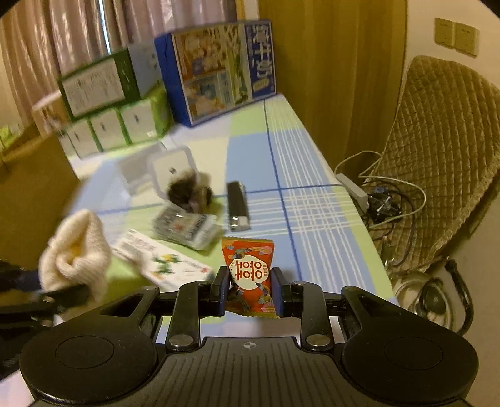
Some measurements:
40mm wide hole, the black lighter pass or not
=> Yes.
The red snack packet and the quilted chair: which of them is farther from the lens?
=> quilted chair
